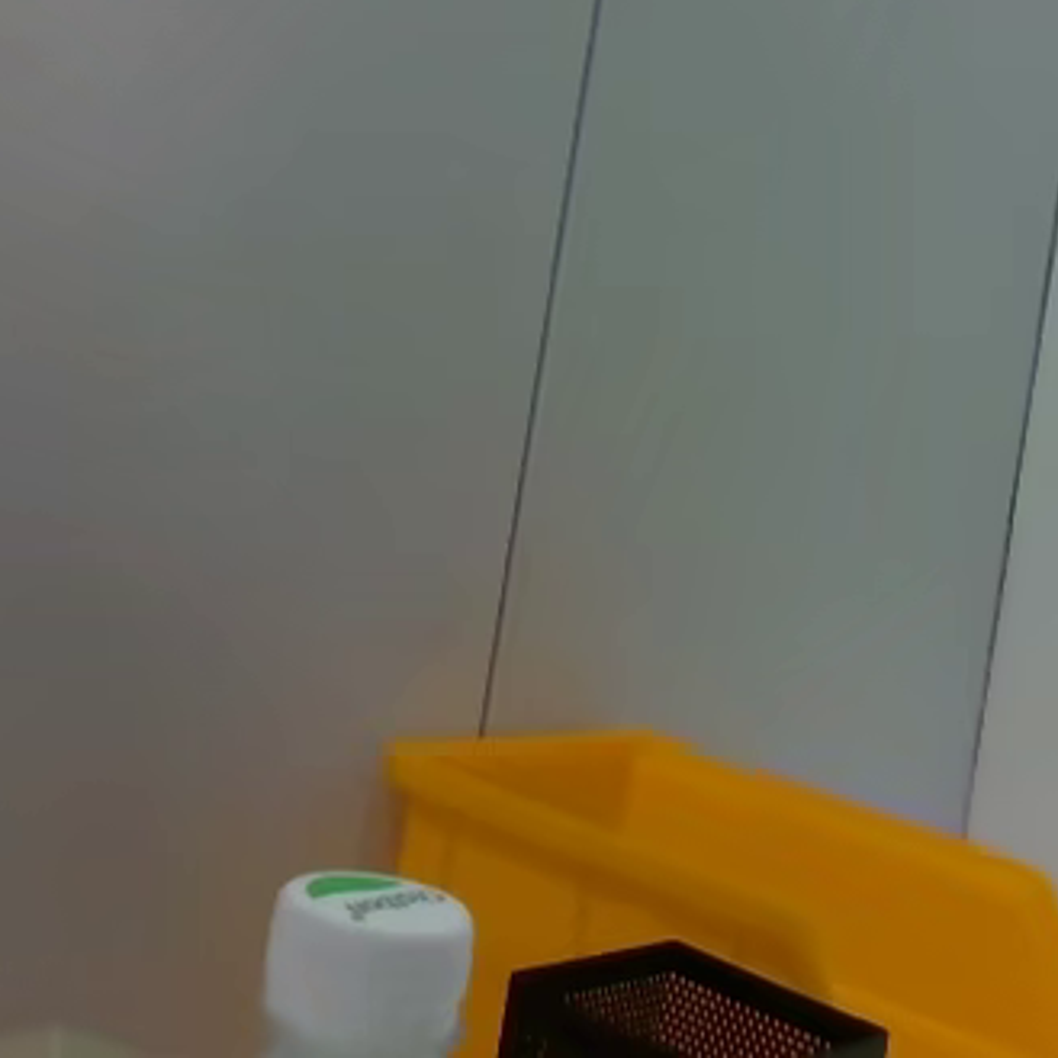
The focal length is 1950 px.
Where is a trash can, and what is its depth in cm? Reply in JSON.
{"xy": [744, 847], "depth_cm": 73.0}
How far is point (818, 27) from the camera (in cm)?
85.3
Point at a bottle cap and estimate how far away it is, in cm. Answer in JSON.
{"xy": [364, 943], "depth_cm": 29.9}
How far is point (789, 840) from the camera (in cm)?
71.8
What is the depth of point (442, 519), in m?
0.70
